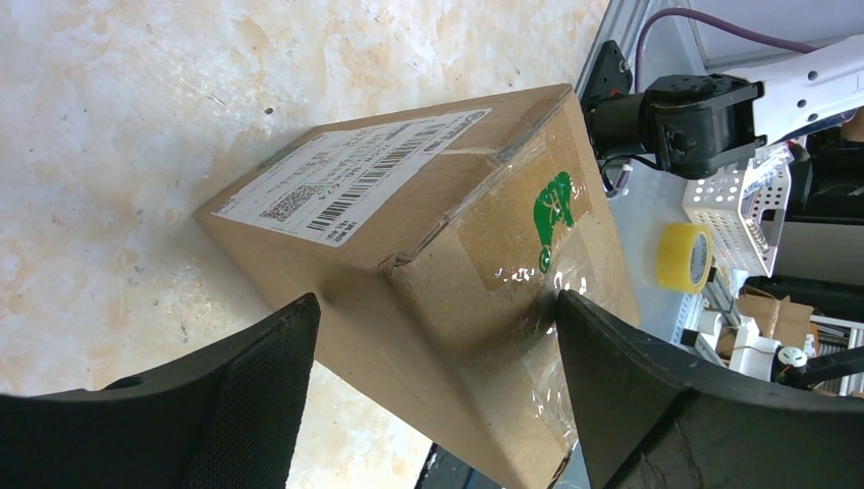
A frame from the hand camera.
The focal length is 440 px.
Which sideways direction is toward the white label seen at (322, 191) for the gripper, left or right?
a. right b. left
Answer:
b.
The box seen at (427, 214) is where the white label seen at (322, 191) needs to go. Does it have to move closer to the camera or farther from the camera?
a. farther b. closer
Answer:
b.
